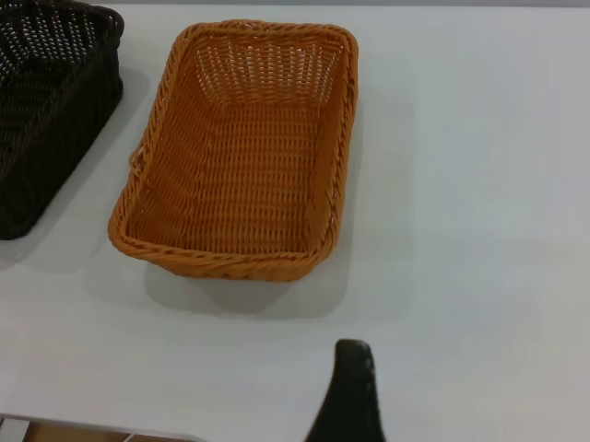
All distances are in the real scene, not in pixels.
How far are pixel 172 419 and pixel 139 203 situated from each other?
18.8cm

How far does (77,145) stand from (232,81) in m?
0.187

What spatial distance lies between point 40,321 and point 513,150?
1.659ft

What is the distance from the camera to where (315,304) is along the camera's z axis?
20.38 inches

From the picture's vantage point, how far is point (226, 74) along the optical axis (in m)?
0.644

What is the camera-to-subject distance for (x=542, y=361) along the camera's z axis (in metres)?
0.473

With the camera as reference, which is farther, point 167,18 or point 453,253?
point 167,18

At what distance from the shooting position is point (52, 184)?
601 millimetres

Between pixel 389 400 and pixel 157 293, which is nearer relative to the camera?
pixel 389 400

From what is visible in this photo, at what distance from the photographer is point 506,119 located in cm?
62.3

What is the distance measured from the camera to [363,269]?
53.4 centimetres

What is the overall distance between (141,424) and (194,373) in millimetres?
58

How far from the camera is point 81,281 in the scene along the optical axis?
1.815ft

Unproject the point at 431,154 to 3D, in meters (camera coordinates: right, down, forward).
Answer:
(0.152, -0.077, 0.604)

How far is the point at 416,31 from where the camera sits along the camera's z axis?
0.718m

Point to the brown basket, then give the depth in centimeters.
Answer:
(222,262), 43.8 centimeters

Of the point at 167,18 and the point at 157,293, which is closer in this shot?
the point at 157,293

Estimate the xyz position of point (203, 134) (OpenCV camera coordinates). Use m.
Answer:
(-0.097, -0.102, 0.626)
